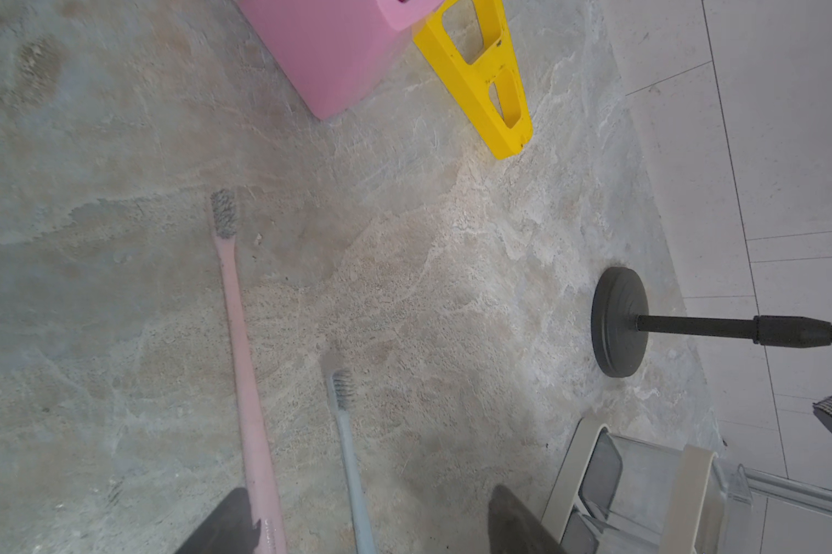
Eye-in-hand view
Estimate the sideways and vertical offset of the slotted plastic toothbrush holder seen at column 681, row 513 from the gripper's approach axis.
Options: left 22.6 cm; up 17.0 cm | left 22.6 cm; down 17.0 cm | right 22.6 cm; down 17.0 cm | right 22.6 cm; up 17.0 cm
right 22.6 cm; down 17.0 cm
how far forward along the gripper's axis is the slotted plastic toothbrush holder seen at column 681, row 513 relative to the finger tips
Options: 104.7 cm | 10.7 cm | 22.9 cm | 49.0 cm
10.7 cm
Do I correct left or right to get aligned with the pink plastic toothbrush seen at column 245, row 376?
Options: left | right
left
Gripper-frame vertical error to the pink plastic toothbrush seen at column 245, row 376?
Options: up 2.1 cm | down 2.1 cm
down 2.1 cm
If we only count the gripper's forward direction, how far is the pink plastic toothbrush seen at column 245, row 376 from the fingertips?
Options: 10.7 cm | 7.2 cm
7.2 cm
